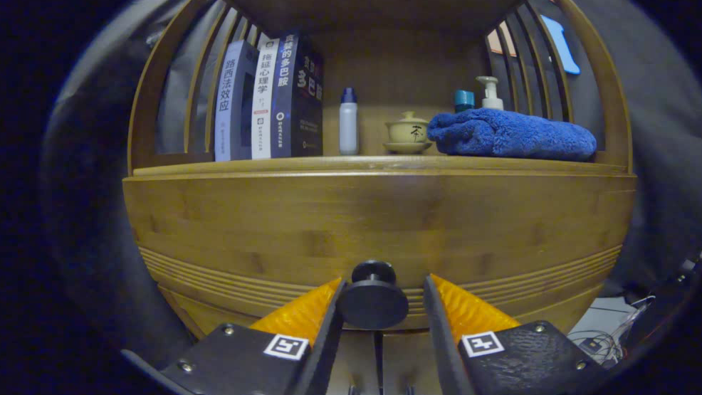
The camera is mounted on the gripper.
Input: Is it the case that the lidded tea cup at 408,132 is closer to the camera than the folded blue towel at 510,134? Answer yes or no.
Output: No.
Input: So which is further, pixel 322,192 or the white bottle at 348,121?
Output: white bottle at 348,121
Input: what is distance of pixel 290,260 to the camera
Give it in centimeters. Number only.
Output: 14.5
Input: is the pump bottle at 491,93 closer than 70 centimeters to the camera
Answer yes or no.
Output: Yes.
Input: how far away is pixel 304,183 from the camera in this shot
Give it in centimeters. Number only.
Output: 13.1
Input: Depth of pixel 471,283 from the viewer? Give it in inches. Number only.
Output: 5.3
